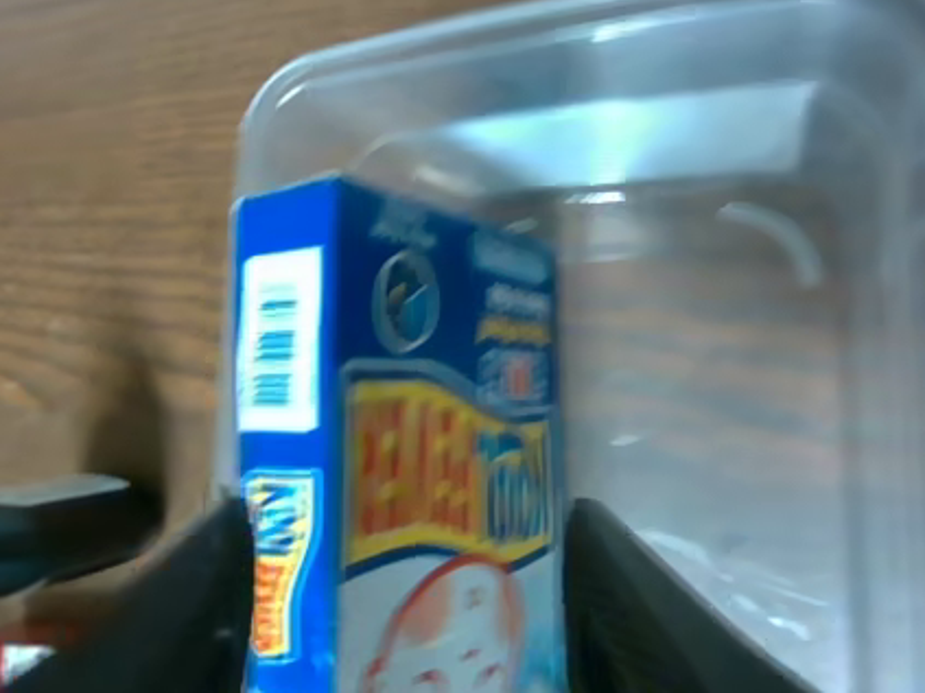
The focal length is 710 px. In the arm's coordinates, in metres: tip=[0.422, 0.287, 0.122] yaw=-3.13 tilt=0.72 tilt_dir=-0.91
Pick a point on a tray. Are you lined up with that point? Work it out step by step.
Tray: at (899, 167)
Spot straight below the gripper: (614, 466)
Offset right in the image ~ 0.076 m
Offset up in the image ~ 0.080 m
Image right, in the arm's axes = (cos(yaw), sin(yaw)) = (cos(-3.13), sin(-3.13)) = (-1.000, -0.012)
Image up, in the arm's axes = (-sin(yaw), cos(yaw)) = (0.012, -1.000)
Move = offset right * image right + offset up * image up = 0.076 * (-1.000, -0.012) + 0.080 * (0.012, -1.000) = (-0.075, -0.081) m
Goal = tip + move = (0.422, 0.287) + (-0.075, -0.081) = (0.347, 0.206) m
Distance to move = sqrt((-0.075)**2 + (-0.081)**2) = 0.110 m
Lined up (within 0.02 m)? 0.110 >= 0.02, so no
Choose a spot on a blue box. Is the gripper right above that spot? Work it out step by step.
Blue box: at (416, 388)
Spot straight below the gripper: (614, 466)
Offset right in the image ~ -0.025 m
Offset up in the image ~ 0.022 m
Image right, in the arm's axes = (cos(yaw), sin(yaw)) = (cos(-3.13), sin(-3.13)) = (-1.000, -0.012)
Image up, in the arm's axes = (-sin(yaw), cos(yaw)) = (0.012, -1.000)
Move = offset right * image right + offset up * image up = -0.025 * (-1.000, -0.012) + 0.022 * (0.012, -1.000) = (0.025, -0.022) m
Goal = tip + move = (0.422, 0.287) + (0.025, -0.022) = (0.447, 0.265) m
Distance to move = sqrt(0.025**2 + (-0.022)**2) = 0.033 m
Lined up (within 0.02 m)? 0.033 >= 0.02, so no
